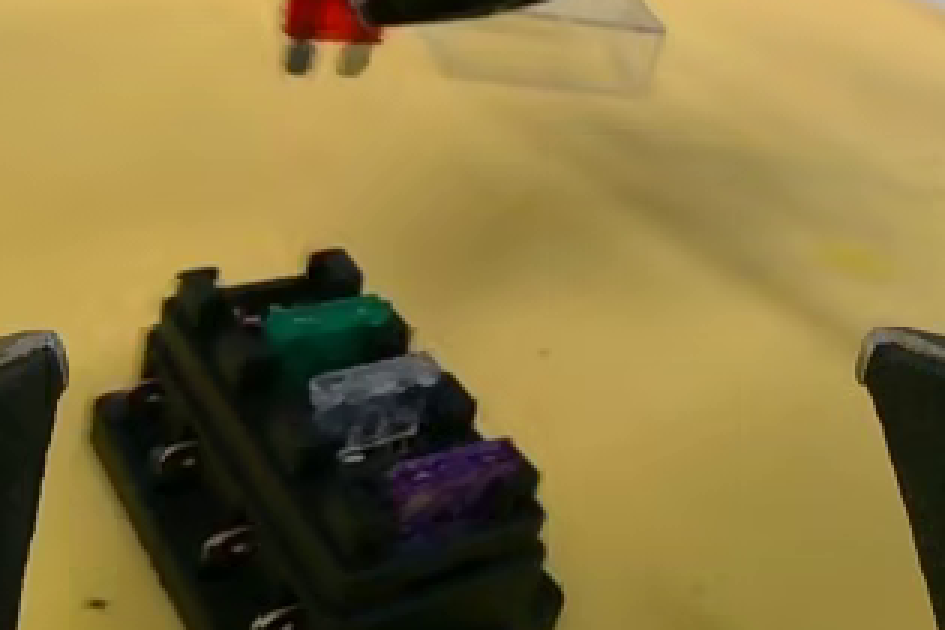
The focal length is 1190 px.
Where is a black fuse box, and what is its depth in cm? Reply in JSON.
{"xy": [340, 535], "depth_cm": 14.5}
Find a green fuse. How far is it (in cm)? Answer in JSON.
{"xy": [319, 337], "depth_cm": 16.7}
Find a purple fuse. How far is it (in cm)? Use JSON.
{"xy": [439, 490], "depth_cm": 14.4}
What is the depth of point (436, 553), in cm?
14.6
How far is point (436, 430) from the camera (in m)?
0.16
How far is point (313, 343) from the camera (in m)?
0.17
